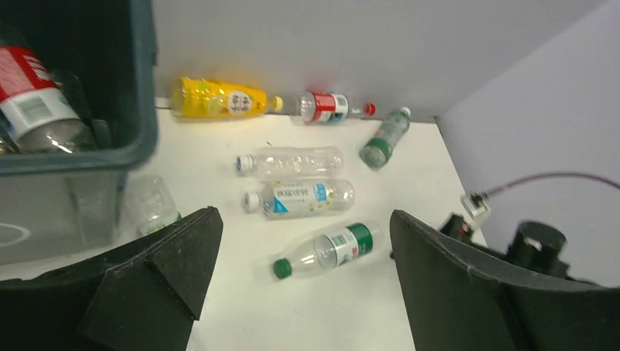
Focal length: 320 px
How far does the red-label bottle at <29, 96> sit from the gripper fingertips in meters? Leave out the unit.
=> 0.342
